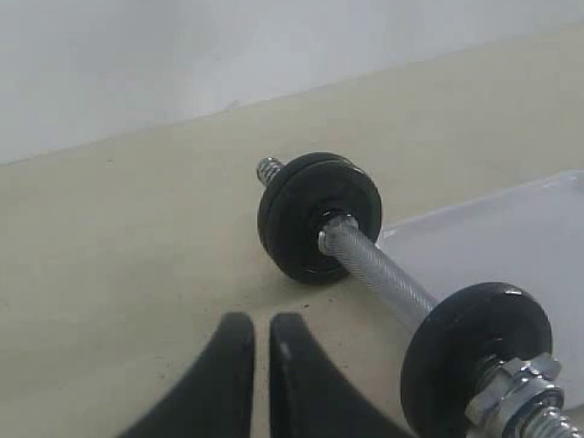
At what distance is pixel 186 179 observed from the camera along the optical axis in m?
0.591

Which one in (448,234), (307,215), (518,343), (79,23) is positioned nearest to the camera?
(518,343)

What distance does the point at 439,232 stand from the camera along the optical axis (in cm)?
48.5

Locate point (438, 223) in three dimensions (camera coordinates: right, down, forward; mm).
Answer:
(120, 4, 495)

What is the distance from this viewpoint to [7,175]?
0.621 metres

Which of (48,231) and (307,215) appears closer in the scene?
(307,215)

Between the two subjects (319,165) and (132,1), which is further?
(132,1)

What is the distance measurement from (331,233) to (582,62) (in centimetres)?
57.0

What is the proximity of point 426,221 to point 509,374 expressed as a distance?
22.7 cm

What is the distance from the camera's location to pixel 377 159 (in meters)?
0.601

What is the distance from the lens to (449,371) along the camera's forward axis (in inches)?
11.33

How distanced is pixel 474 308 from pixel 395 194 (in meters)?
0.260

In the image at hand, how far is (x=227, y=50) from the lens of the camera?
70.0 cm

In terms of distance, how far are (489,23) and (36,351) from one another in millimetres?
755

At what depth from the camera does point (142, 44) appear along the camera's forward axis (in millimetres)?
650

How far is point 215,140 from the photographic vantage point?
667 mm

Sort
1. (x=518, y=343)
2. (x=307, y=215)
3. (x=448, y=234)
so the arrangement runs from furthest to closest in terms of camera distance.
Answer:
(x=448, y=234)
(x=307, y=215)
(x=518, y=343)

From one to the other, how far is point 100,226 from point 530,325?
1.204ft

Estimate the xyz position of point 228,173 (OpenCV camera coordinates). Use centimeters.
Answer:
(-6.4, -4.7, 59.9)

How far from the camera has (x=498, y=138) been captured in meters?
0.627

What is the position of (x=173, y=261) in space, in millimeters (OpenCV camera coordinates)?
(-95, 34, 471)

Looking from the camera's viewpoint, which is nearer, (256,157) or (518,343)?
(518,343)

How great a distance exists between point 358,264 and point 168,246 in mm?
184
